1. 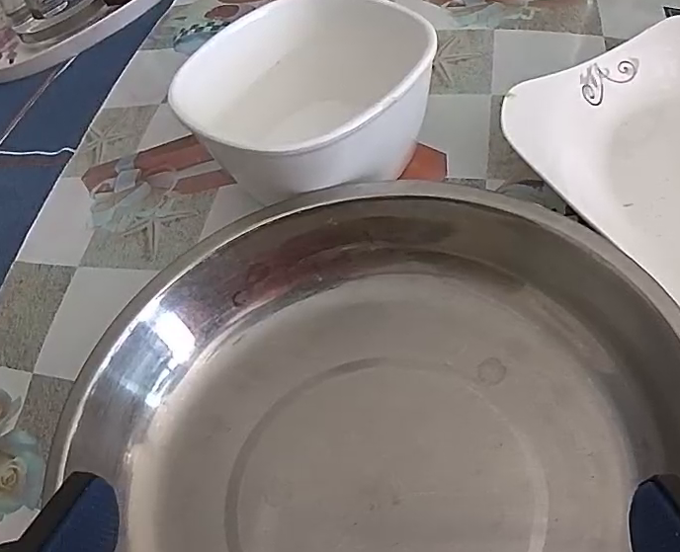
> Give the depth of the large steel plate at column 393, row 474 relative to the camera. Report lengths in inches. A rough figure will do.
8 inches
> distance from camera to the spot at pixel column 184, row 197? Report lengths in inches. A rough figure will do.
12 inches
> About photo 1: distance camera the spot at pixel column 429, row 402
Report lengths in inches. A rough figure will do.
9 inches
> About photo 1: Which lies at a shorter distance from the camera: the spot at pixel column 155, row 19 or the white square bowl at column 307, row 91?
the white square bowl at column 307, row 91
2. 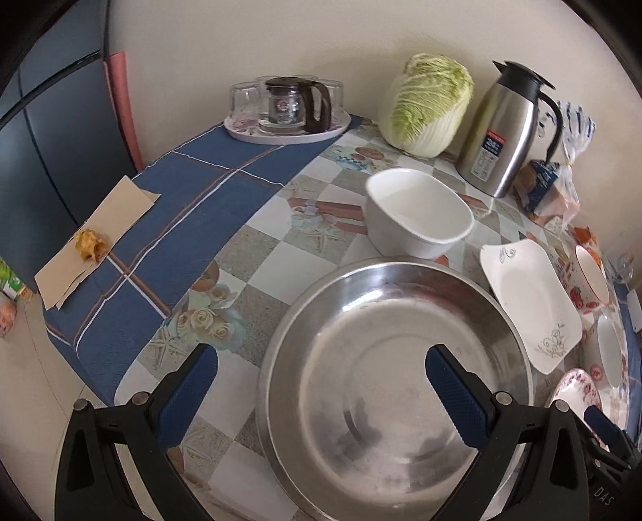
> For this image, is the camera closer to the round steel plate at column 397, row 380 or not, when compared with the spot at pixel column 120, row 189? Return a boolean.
true
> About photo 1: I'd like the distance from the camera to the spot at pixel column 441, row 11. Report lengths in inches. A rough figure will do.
14 inches
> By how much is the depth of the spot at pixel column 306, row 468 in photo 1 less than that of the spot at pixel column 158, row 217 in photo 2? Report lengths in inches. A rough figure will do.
2 inches
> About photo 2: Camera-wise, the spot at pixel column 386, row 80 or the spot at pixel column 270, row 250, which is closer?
the spot at pixel column 270, row 250
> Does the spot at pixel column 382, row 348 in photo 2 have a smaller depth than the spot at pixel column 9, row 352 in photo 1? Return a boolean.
true
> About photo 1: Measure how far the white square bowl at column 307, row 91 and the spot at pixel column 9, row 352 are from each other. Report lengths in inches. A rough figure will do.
8 inches
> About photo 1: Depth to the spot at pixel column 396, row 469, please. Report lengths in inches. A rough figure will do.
8 inches
